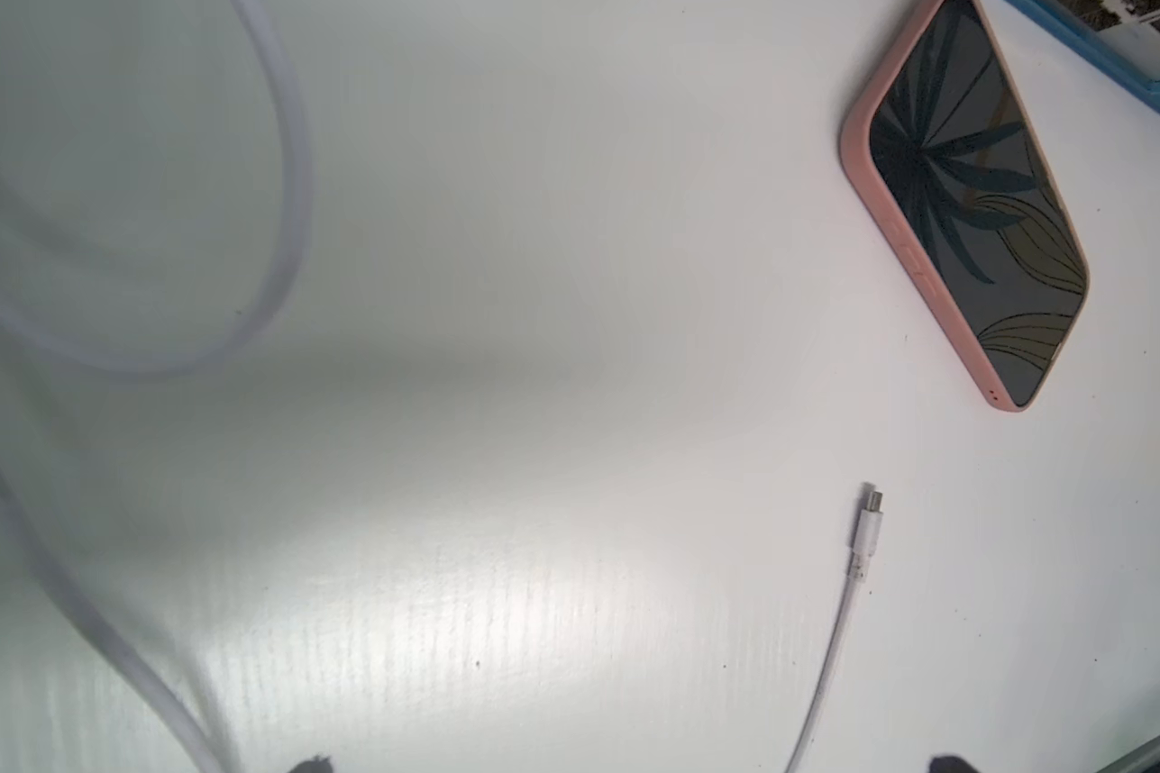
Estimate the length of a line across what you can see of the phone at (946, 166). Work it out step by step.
Physical span ≈ 15.1 cm
Edges: (893, 40), (1040, 390)
Apparent span = sqrt((1040 - 893)^2 + (390 - 40)^2) = 380 px
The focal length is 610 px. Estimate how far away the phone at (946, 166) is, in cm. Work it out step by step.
Distance = focal length * physical span / apparent span = 610 * 15.1 / 380 = 24.2 cm
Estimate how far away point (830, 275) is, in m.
0.21
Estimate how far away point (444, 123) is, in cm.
14.2
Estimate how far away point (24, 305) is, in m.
0.11
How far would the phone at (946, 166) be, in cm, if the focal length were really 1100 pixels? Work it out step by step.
Distance = focal length * physical span / apparent span = 1100 * 15.1 / 380 = 43.7 cm
